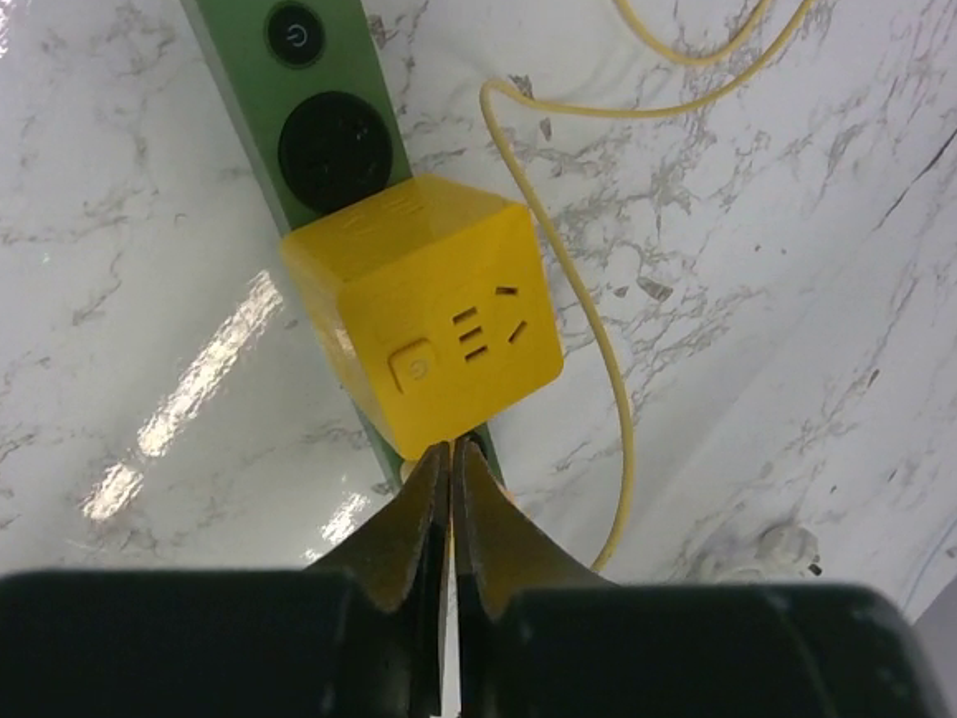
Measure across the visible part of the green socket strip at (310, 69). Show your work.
Physical span ~ 4.7 cm
Edges: (227, 105), (372, 44)
Span in the image = sqrt((372 - 227)**2 + (105 - 44)**2) = 157 px
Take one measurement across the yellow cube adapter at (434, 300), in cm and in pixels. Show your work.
Physical span ~ 7.8 cm
Edges: (386, 191), (487, 418)
Span in the image = sqrt((487 - 386)**2 + (418 - 191)**2) = 248 px
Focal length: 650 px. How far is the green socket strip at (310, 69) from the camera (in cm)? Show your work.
Distance = focal length * physical span / span in the image = 650 * 4.7 / 157 = 19.5 cm
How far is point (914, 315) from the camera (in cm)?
45.0
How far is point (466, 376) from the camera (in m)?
0.185
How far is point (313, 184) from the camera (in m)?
0.202
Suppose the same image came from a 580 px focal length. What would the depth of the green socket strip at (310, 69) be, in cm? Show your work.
Distance = focal length * physical span / span in the image = 580 * 4.7 / 157 = 17.4 cm
